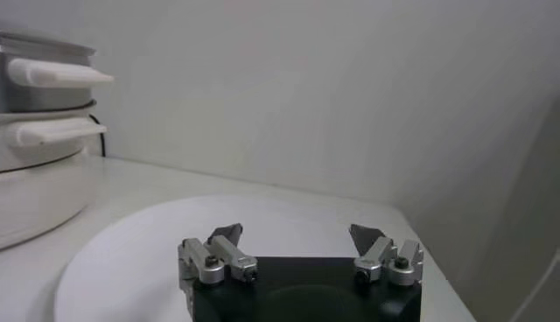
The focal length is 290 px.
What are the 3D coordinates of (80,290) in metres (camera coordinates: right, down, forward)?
(-0.178, 0.112, 0.248)

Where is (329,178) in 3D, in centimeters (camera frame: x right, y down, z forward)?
(9.7, 3.5, 60.2)

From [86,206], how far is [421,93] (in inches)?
23.33

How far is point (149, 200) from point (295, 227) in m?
0.24

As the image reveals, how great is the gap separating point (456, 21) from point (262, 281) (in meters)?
0.56

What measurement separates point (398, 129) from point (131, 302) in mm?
511

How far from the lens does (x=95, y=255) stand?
11.34 inches

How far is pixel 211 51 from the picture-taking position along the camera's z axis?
55.6cm

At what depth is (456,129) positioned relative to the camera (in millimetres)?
550

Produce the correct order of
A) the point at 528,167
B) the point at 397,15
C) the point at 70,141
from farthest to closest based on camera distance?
the point at 528,167, the point at 397,15, the point at 70,141

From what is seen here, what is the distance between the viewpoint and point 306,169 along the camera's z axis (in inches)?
23.64

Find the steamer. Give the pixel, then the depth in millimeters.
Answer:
(39, 52), 282 millimeters

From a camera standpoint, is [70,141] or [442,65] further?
[442,65]

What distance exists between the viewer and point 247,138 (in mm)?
594

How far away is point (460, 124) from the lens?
54.7 centimetres

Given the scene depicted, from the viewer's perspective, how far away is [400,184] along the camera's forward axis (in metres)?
0.59

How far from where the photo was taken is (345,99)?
21.82 inches

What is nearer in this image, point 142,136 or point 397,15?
point 397,15
